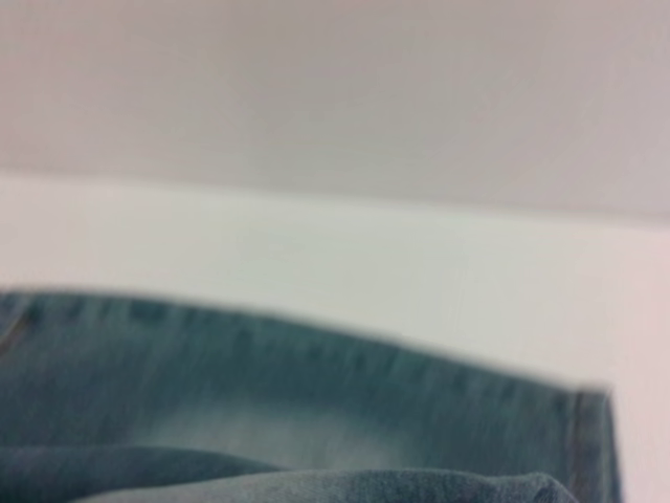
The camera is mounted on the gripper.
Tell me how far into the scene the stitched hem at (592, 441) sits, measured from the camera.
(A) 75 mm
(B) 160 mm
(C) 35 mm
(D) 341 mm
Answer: D
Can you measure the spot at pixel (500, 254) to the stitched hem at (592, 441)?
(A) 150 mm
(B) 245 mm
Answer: A
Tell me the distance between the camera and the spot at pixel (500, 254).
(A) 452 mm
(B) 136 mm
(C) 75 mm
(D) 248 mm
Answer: A
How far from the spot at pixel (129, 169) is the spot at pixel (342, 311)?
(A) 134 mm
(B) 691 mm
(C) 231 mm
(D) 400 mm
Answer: C
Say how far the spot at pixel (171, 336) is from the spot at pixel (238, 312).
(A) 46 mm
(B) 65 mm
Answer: A
